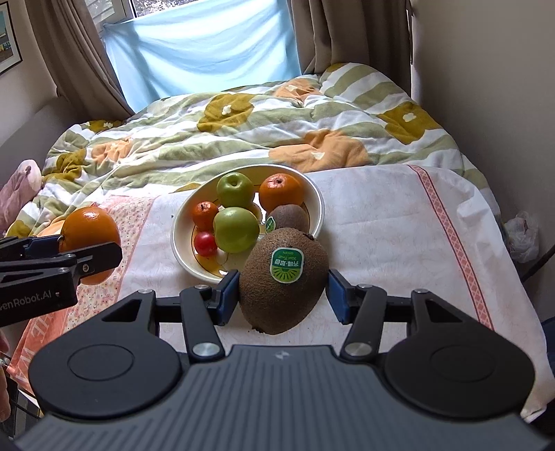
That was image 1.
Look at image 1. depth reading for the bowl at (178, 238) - 0.315 m
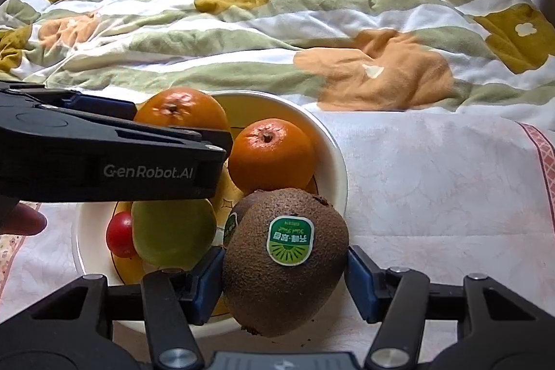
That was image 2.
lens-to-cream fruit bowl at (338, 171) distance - 0.225 m
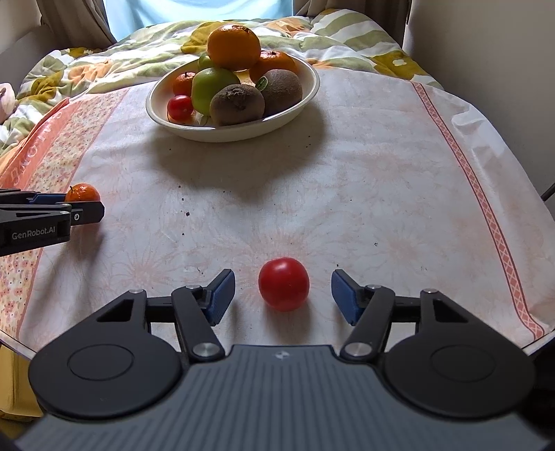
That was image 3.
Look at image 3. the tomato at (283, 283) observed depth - 0.146 m
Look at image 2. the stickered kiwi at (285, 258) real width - 0.041 m
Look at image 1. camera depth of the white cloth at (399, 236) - 0.297 m
